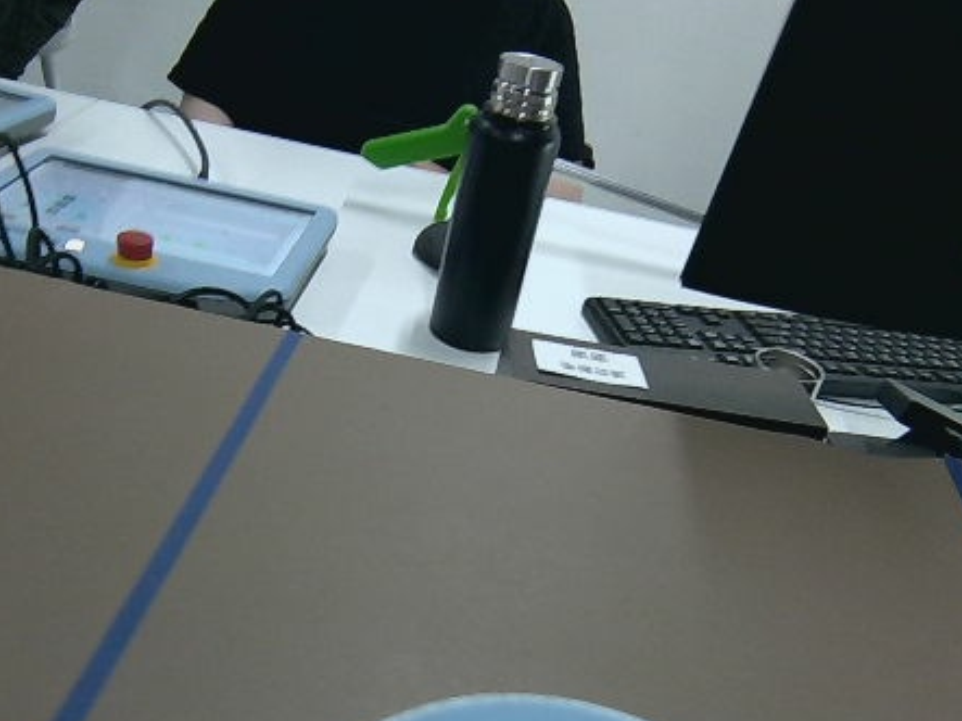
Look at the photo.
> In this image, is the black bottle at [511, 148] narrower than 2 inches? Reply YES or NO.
NO.
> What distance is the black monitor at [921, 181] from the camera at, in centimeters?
Around 62.9 centimeters.
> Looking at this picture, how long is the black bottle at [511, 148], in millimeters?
Around 230 millimeters.
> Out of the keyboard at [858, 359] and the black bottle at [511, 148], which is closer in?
The black bottle.
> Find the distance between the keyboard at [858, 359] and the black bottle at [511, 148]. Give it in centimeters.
Around 39.8 centimeters.
